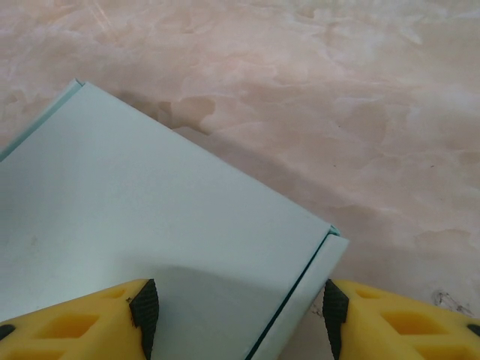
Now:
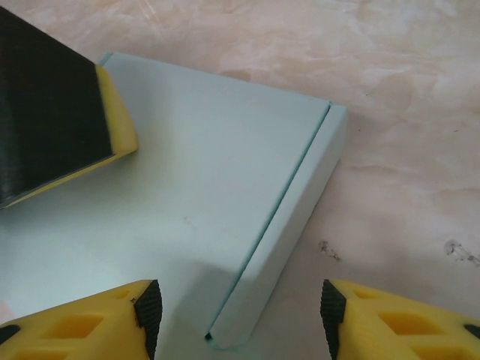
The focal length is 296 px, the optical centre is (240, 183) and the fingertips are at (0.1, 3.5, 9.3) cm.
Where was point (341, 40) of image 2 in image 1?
[309, 66]
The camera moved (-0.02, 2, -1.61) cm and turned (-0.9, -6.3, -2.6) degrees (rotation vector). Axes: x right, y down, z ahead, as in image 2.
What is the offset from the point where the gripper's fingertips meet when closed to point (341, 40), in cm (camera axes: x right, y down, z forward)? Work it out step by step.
Match in image 1: (309, 66)
Lens distortion: small
Corrected for the turn = (309, 66) rotated by (0.9, 6.3, 2.6) degrees = (351, 61)
Disparity in y = 61 - 40 = 21 px
Pixels from centre = 61 - 183 = -122 px
Depth = (focal length * move down - pixels from centre * move ahead) / disparity = (296 * 2 - (-122) * (-1.61)) / 21 = (592 - 196.42) / 21 = 395.58 / 21 = 18.8 cm
Right of the camera = (x - centre x) * depth / focal length = (341 - 240) * 18.8 / 296 = 6.4 cm
Down from the camera = (y - centre y) * depth / focal length = (40 - 183) * 18.8 / 296 = -9.1 cm
Offset = (right, down, depth) - fingertips = (6.4, -9.1, 18.8) - (0.1, 3.5, 9.3) = (6.3, -12.6, 9.5) cm
Between the fingers? no
